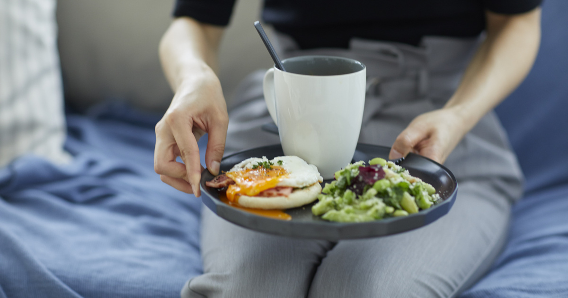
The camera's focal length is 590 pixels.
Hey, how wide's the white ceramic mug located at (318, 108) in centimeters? 13.4
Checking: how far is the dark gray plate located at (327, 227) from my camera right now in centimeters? 51.5
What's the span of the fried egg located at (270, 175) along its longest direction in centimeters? 9.3
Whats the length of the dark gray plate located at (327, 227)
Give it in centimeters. 22.8
